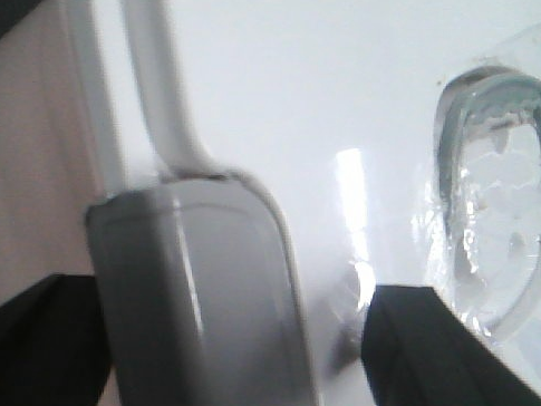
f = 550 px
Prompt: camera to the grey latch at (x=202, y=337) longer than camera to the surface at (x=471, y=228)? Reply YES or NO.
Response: NO.

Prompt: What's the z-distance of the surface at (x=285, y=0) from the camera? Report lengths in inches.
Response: 4 in.

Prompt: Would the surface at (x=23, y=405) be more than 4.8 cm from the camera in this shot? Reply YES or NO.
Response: YES.

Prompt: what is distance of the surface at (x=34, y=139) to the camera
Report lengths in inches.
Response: 5 in.

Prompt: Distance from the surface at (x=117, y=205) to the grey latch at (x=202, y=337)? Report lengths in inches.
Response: 1 in.

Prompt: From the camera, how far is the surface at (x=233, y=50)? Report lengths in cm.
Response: 10 cm.

